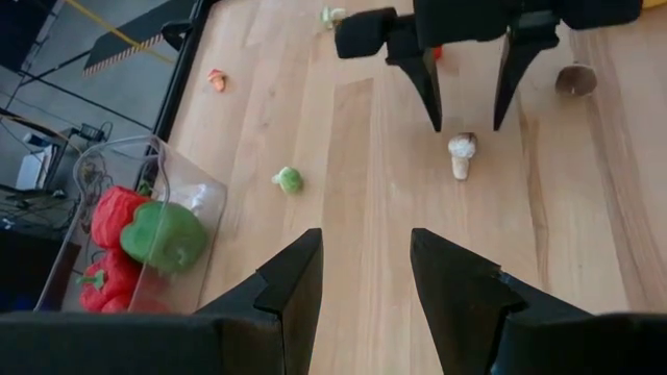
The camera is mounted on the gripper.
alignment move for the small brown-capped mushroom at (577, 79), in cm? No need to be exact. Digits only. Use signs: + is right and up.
18, 5

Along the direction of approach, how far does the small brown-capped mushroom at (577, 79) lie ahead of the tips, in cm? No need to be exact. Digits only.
18

